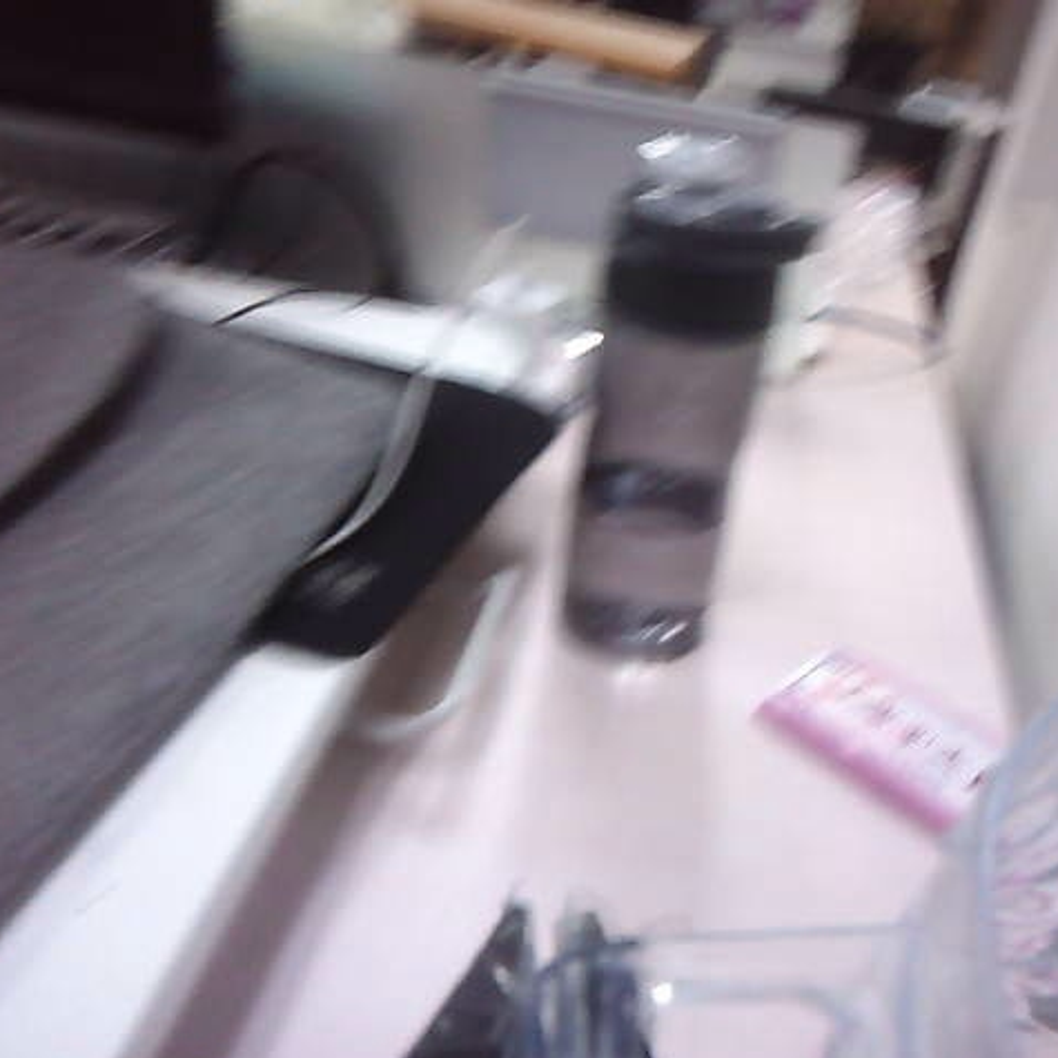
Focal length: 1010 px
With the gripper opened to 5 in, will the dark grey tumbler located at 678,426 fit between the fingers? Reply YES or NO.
YES.

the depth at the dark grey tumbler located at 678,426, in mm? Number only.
392

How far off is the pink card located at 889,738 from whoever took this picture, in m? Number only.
0.414

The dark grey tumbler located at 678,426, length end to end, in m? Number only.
0.218

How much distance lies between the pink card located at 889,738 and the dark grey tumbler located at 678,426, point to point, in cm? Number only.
15.4

